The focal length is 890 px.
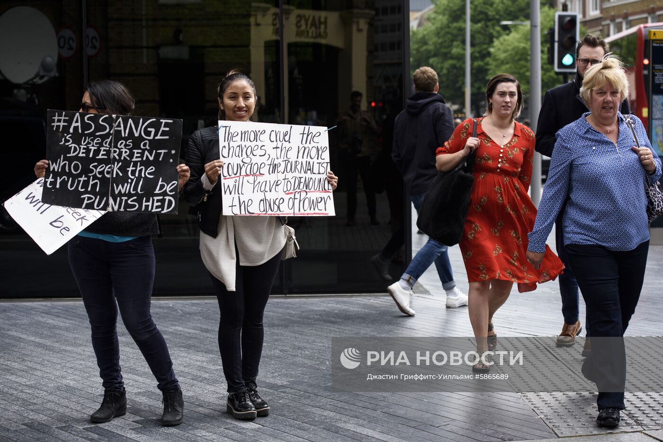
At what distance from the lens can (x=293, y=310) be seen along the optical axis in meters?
7.71

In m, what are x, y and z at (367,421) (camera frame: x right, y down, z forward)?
(0.19, 1.03, 4.54)

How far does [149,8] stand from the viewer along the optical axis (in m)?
8.30

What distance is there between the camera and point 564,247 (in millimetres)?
4906

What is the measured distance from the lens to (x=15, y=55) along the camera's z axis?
27.0 ft

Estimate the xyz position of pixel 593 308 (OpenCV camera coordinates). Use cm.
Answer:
(134, 45, 454)

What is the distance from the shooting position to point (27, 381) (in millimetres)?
5367

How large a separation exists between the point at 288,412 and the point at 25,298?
4515 millimetres

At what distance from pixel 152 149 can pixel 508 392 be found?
2425 millimetres

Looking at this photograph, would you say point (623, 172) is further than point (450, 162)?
No

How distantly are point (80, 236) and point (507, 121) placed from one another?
8.69 feet

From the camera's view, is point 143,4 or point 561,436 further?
point 143,4

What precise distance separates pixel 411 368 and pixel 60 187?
8.05 feet

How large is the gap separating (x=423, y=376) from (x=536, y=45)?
1077 cm

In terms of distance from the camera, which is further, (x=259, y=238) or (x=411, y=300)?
(x=411, y=300)

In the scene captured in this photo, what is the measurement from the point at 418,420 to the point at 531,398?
2.57 feet

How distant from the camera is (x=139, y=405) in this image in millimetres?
4852

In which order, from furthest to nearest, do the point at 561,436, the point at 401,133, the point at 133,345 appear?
the point at 401,133 → the point at 133,345 → the point at 561,436

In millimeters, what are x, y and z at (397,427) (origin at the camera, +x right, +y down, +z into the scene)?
(331, 1035, 4449)

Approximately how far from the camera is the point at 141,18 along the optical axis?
27.3 ft

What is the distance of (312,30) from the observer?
8.35 metres

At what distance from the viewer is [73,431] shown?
4.39m

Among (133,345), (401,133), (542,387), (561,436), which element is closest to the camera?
(561,436)
